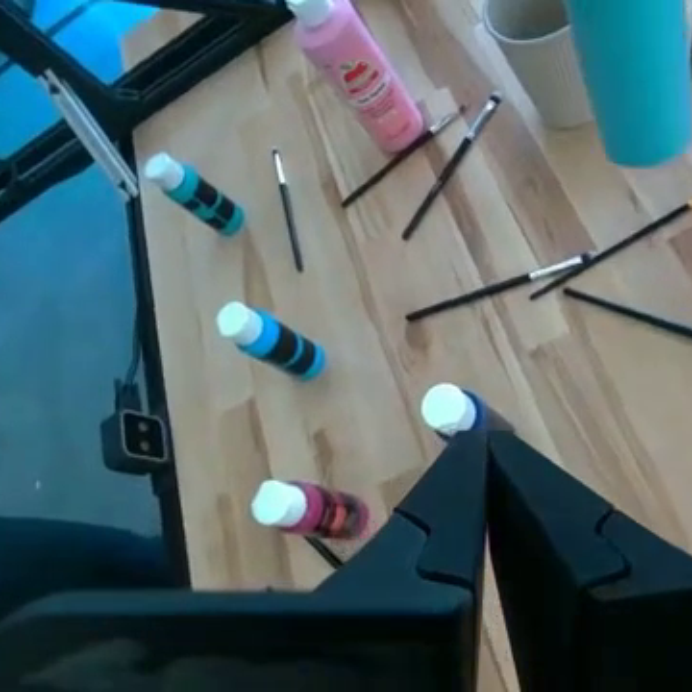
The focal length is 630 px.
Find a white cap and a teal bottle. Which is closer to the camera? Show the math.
White cap: at (277, 506), depth: about 38.1 cm
Teal bottle: at (633, 35), depth: about 26.6 cm
Comparison: 26.6 < 38.1
Closer: teal bottle
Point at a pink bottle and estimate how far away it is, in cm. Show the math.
Pixel: (337, 45)
Endpoints: (331, 83), (381, 50)
Apparent size = sqrt((381 - 331)^2 + (83 - 50)^2) = 60 px
True size: about 4.7 cm
Depth = focal length * true size / apparent size = 630 * 4.7 / 60 = 49.4 cm
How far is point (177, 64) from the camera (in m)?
0.748
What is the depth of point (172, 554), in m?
0.524
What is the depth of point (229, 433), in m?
0.541
